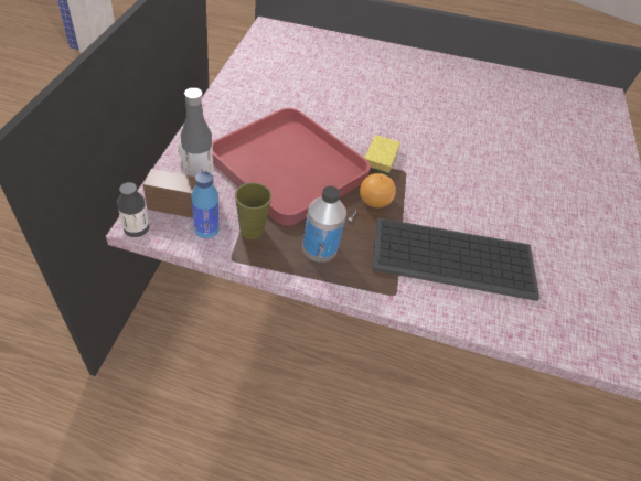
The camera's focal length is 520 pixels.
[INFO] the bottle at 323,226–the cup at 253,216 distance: 13.4 centimeters
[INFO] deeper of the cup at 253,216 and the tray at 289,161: the tray
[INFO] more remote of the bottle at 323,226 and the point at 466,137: the point at 466,137
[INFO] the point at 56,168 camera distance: 103.7 centimeters
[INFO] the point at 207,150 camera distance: 98.1 centimeters
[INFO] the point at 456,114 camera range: 135.5 centimeters
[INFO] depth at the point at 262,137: 120.0 centimeters
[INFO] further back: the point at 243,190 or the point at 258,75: the point at 258,75
